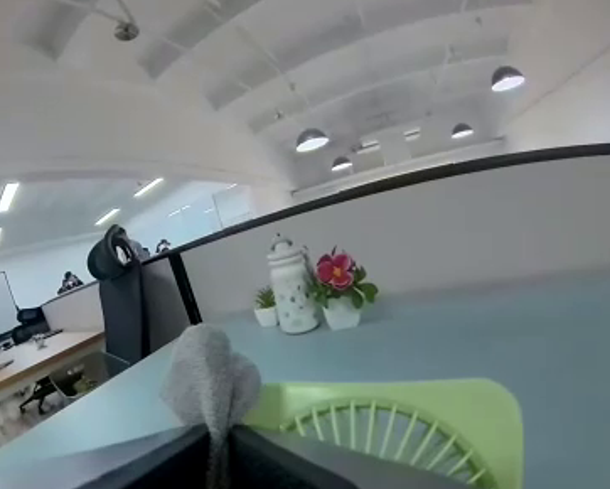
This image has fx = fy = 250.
(1) I need to know which of the point at x=122, y=85 and the grey cloth near x=201, y=375 is farther from the camera.
(a) the grey cloth near x=201, y=375 (b) the point at x=122, y=85
Solution: (b)
(2) At what distance from the camera does the point at x=433, y=354 appear?
(a) 0.6 feet (b) 1.1 feet (c) 0.4 feet (d) 0.2 feet
Solution: (b)
(3) Which is more close to camera, the point at x=112, y=125 or the point at x=393, y=83?
(a) the point at x=112, y=125 (b) the point at x=393, y=83
Solution: (a)
(4) Checking: how far is the point at x=336, y=147 from my camera right now?
(a) 2.5 feet (b) 19.7 feet (c) 10.0 feet (d) 5.0 feet
Solution: (b)
(5) Give me the depth of the point at x=359, y=223.
(a) 3.8 feet (b) 2.0 feet (c) 7.2 feet
Solution: (b)
(6) Estimate the real-world distance between the point at x=112, y=125 and the grey cloth near x=201, y=375.
(a) 48.8 feet (b) 11.0 feet (c) 23.2 feet
Solution: (b)
